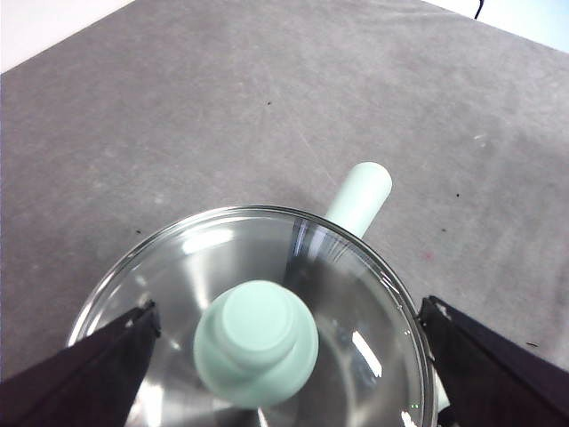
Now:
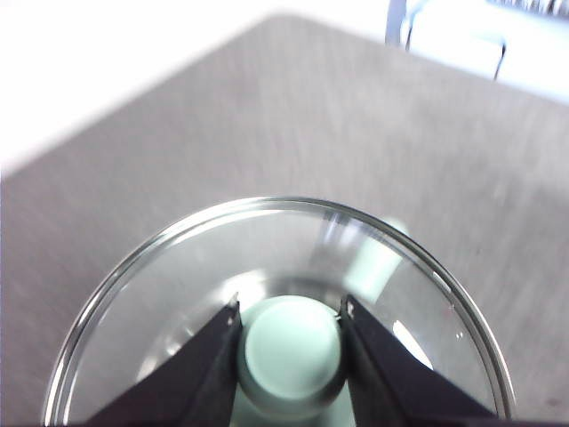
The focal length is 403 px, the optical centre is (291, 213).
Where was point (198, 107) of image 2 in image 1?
[158, 44]
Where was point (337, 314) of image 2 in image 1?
moved
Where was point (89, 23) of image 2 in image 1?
out of view
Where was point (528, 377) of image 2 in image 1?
[508, 320]
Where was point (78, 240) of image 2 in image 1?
[25, 188]
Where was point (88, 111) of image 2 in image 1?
[33, 48]
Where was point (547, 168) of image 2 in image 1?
[528, 112]
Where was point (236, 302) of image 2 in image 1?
moved
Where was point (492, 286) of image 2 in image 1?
[472, 231]
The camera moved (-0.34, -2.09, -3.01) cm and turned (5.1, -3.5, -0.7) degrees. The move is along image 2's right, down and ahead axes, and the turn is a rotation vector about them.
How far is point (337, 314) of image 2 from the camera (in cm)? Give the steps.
In image 1: it moved, so can't triangulate
Estimated depth ~ 11.7 cm
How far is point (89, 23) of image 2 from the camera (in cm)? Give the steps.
In image 1: out of view, so can't triangulate
Estimated depth ~ 52.3 cm
